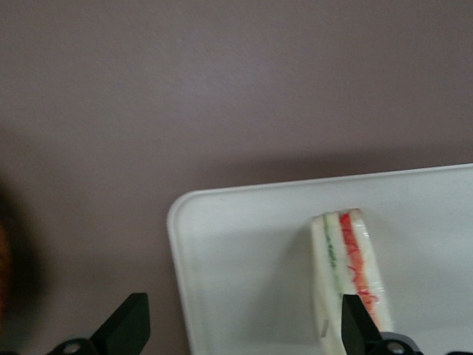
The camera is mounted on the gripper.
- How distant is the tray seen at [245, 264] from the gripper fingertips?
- about 170 mm
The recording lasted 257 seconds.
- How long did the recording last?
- 257 seconds
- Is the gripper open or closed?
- Open
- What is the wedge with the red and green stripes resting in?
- A white tray
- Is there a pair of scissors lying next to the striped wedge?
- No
